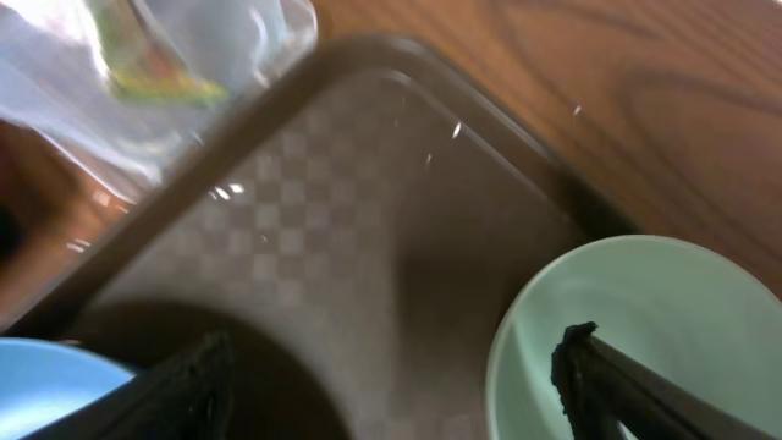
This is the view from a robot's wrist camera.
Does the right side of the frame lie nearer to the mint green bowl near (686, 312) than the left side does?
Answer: Yes
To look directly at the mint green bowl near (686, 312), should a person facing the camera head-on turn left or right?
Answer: Left
